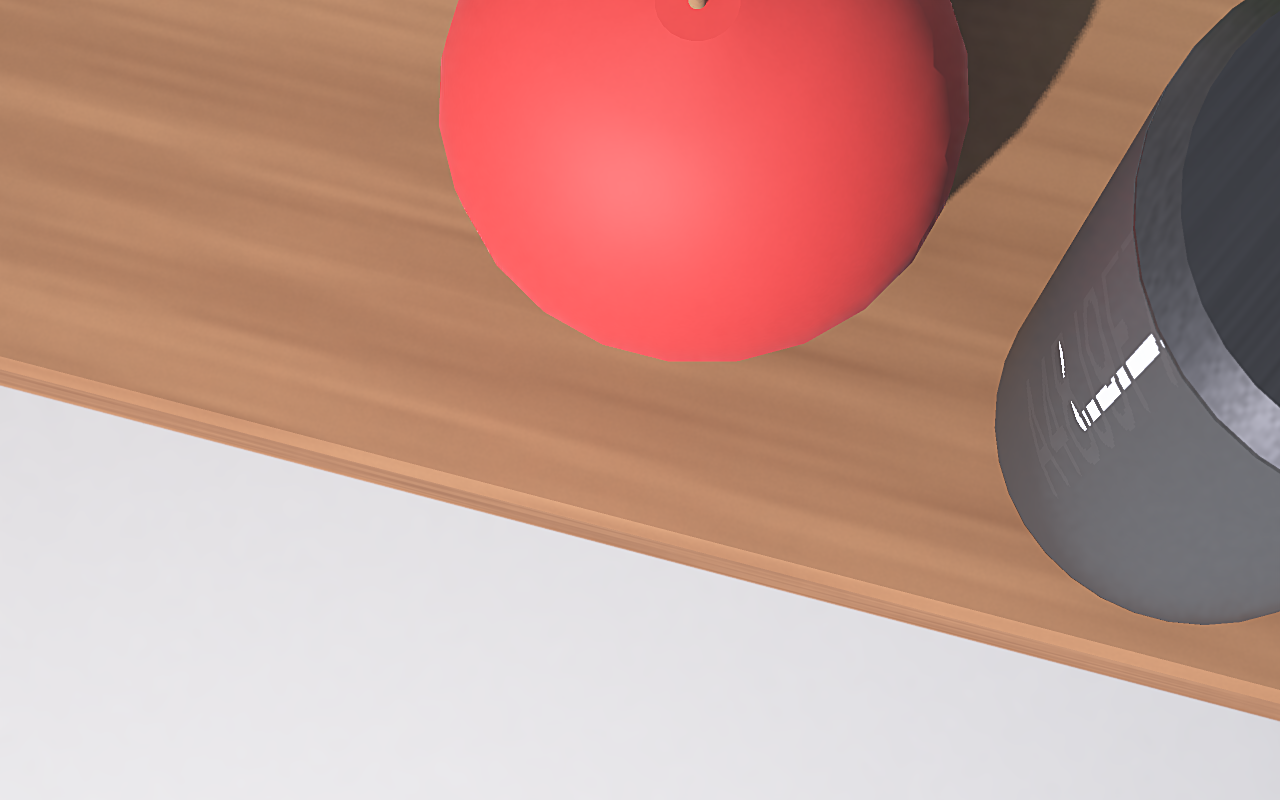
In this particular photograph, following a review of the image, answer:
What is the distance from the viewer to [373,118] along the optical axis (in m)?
0.336

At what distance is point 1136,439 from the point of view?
0.748 feet

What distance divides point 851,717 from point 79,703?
0.463 meters

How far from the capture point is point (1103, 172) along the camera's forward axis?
327 mm

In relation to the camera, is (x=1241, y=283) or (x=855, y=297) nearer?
(x=1241, y=283)

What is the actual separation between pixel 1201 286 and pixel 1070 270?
0.166 feet

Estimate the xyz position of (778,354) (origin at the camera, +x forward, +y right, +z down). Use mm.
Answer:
(323, 24, -8)

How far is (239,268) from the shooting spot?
0.332m

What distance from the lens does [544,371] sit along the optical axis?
0.325 metres

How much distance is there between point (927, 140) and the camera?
0.269 meters

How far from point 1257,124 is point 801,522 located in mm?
133

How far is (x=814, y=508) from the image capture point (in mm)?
318

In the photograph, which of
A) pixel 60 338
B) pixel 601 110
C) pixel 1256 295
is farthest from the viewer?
pixel 60 338

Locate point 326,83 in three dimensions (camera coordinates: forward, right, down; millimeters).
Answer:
(338, -57, -57)

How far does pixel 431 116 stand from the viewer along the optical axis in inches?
13.22

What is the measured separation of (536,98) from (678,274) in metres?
0.032

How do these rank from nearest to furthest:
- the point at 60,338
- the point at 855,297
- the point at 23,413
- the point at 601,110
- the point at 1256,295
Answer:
the point at 1256,295 < the point at 601,110 < the point at 855,297 < the point at 60,338 < the point at 23,413

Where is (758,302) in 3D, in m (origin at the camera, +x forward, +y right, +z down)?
(0.270, 0.017, -0.014)

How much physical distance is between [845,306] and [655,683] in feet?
2.777

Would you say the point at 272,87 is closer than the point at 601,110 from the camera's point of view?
No

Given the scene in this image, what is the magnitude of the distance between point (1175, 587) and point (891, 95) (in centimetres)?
8.3

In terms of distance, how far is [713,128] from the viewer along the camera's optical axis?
0.255m

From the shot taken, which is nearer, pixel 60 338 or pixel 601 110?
pixel 601 110
